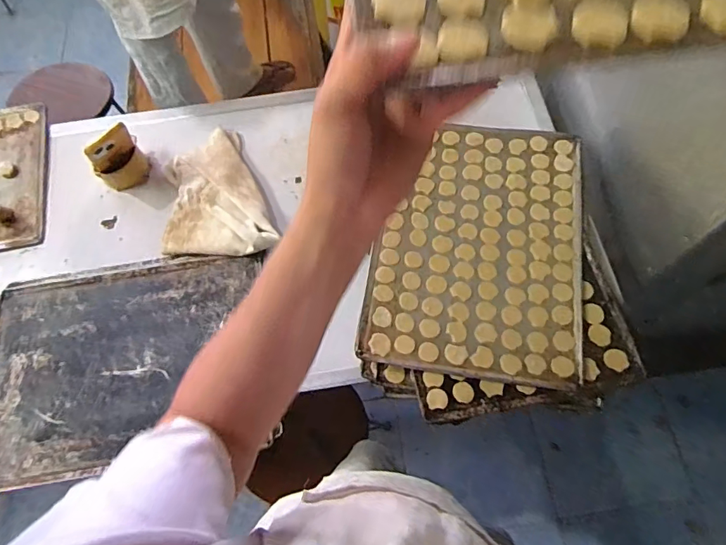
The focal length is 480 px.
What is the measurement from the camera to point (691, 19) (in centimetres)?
28.6

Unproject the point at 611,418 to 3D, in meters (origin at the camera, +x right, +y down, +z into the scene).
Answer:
(0.777, 0.456, 1.511)

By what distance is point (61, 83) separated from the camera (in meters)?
1.32

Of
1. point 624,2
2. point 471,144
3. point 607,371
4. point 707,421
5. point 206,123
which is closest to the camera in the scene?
point 624,2

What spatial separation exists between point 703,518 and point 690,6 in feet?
5.46

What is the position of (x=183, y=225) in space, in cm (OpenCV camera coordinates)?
(-32.7, -8.6, 88.1)

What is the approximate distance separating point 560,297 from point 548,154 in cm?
26.8

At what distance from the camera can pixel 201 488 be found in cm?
32.4

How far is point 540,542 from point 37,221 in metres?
1.55

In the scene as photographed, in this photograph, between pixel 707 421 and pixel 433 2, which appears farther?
pixel 707 421

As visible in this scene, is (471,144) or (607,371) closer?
(607,371)

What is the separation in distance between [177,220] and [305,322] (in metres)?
0.61

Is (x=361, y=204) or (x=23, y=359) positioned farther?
(x=23, y=359)

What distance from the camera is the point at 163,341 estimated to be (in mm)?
805

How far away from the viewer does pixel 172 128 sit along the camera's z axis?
39.57 inches

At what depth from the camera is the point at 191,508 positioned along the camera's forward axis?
0.31 metres

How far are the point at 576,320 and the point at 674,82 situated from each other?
1.205 feet

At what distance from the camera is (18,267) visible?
884mm

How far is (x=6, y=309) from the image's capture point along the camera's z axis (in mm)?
825

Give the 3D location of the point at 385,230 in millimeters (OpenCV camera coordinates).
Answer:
(38, -70, 818)

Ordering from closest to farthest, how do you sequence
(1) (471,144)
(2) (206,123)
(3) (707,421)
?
(1) (471,144) < (2) (206,123) < (3) (707,421)

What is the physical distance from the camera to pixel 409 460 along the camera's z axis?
152.5 centimetres

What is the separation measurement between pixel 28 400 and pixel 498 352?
74.0 centimetres
